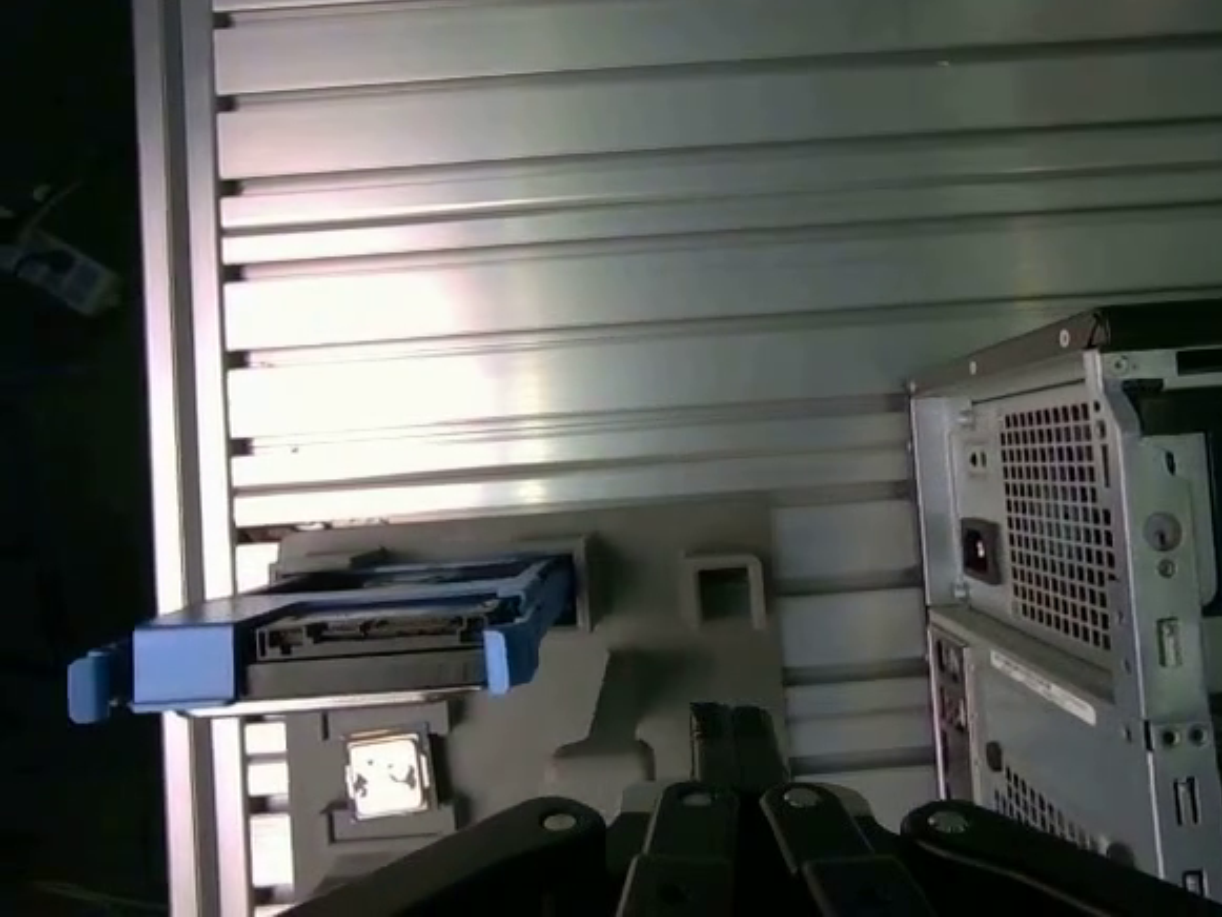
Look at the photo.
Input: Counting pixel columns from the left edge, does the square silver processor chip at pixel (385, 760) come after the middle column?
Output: No
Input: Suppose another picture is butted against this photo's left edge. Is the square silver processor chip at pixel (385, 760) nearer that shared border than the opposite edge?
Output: Yes
